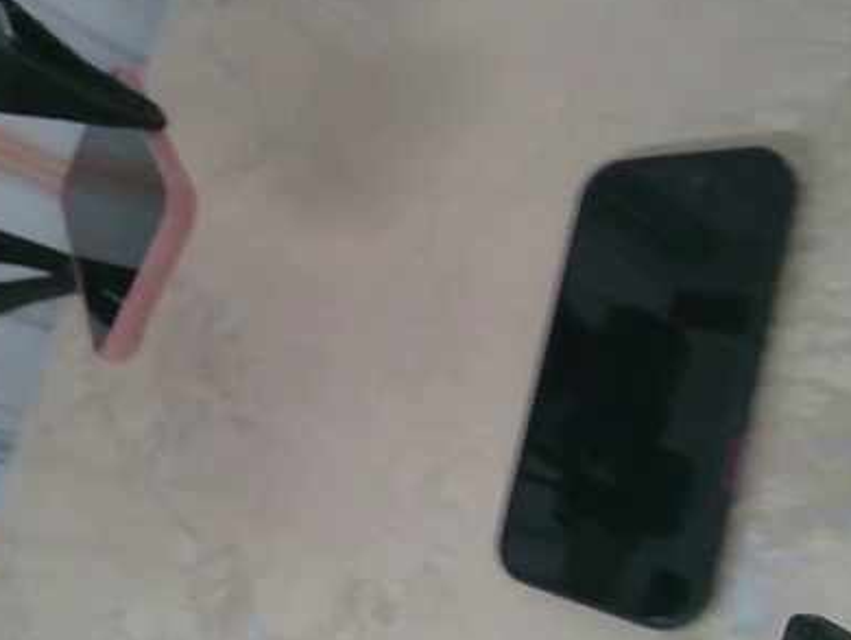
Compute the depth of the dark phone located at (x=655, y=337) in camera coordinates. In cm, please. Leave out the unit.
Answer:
27.6
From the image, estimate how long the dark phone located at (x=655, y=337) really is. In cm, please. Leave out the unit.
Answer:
15.0
